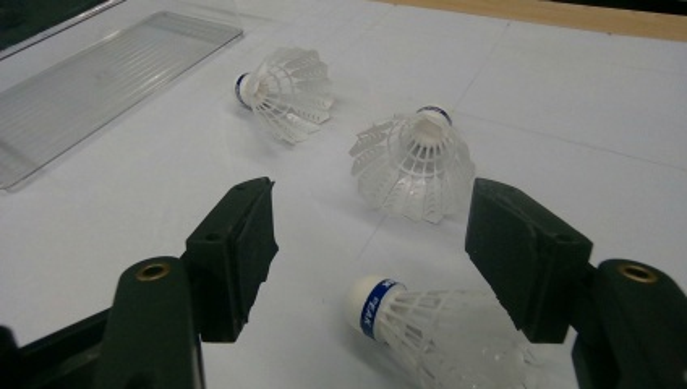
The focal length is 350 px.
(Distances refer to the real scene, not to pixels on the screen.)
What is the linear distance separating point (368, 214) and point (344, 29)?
0.766 ft

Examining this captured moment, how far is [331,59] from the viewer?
32.0 cm

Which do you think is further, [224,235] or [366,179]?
[366,179]

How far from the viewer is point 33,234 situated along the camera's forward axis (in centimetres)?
22.2

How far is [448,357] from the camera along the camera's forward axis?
0.114 metres

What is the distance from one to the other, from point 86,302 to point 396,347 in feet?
0.542

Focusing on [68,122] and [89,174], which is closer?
[89,174]

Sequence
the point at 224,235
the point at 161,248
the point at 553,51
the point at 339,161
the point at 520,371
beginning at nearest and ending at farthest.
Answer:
1. the point at 224,235
2. the point at 520,371
3. the point at 161,248
4. the point at 339,161
5. the point at 553,51

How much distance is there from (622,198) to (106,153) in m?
0.343

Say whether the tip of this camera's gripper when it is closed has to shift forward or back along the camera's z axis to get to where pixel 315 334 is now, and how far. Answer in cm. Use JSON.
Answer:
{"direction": "forward", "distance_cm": 4.9}

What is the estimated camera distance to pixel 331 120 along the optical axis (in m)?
0.262

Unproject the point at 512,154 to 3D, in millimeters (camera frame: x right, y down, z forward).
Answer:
(107, -25, 220)

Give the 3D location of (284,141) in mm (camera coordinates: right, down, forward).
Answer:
(-42, -37, 252)

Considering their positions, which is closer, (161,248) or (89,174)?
(161,248)

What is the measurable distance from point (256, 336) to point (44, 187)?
205mm

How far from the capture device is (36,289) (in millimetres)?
195

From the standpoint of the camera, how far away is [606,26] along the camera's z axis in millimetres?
308

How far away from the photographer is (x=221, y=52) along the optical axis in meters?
0.351

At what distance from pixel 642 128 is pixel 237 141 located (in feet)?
0.888

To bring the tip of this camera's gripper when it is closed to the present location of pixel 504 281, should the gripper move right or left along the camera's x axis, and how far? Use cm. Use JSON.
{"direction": "right", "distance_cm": 3.0}

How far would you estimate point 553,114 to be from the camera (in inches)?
9.48

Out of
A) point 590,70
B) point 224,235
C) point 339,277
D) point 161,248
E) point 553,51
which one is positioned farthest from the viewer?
point 553,51

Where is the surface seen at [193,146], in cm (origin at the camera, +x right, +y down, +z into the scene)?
(-11.0, -3.5, 26.0)

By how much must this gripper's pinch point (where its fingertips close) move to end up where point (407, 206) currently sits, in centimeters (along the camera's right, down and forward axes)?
(2.8, 0.1, 9.0)

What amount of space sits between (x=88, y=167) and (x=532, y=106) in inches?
12.78

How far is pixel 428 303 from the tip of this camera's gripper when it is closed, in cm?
4.6

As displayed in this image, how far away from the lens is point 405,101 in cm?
26.8
